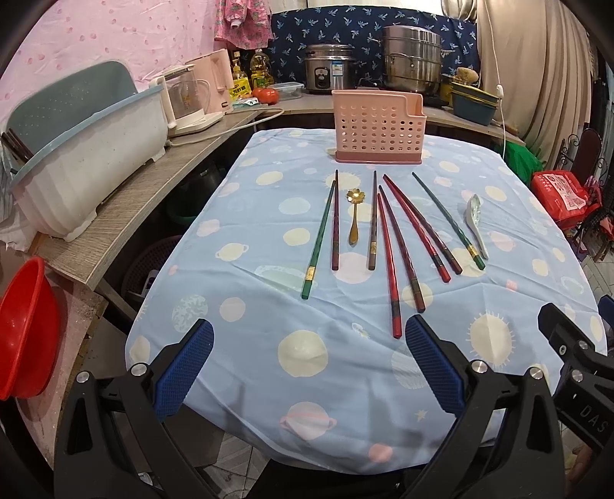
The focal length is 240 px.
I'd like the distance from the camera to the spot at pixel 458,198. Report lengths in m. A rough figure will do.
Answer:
About 0.34 m.
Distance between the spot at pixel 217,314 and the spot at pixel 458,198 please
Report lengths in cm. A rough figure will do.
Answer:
About 41 cm.
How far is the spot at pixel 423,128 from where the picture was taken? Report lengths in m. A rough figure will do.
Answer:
About 0.39 m.
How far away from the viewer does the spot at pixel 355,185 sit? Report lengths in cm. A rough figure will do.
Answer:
About 39 cm.
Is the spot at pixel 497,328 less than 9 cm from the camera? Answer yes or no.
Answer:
No.
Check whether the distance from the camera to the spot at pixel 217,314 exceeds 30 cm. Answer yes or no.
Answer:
No.
